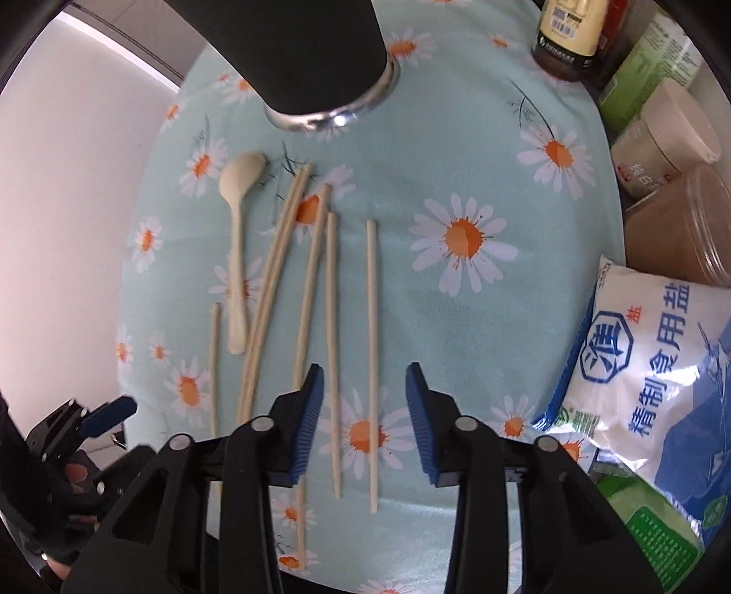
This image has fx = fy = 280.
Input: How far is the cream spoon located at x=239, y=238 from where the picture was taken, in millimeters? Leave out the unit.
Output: 185
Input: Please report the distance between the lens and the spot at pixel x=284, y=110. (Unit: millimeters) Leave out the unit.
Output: 170
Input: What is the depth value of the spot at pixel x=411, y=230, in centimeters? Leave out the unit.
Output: 15.9
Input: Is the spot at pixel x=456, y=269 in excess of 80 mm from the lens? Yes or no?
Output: yes
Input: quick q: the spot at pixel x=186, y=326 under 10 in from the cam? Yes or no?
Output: yes
